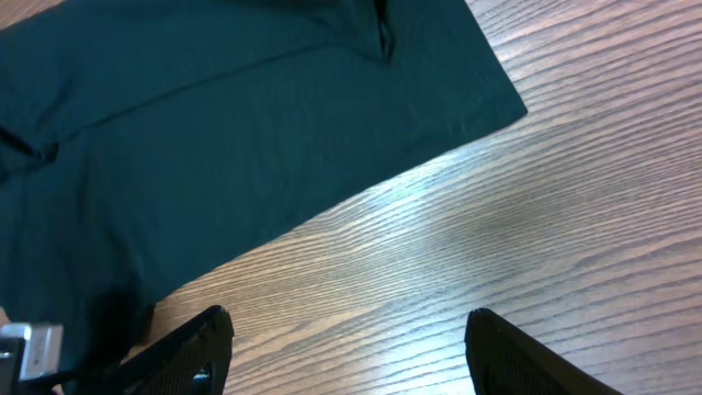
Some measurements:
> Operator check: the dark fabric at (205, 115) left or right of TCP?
left
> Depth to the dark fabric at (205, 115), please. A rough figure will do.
328 mm
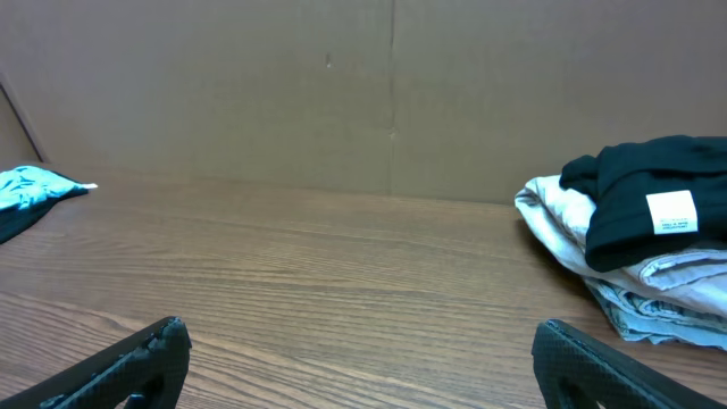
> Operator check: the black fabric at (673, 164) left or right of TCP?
right
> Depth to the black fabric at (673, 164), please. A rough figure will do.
335 mm
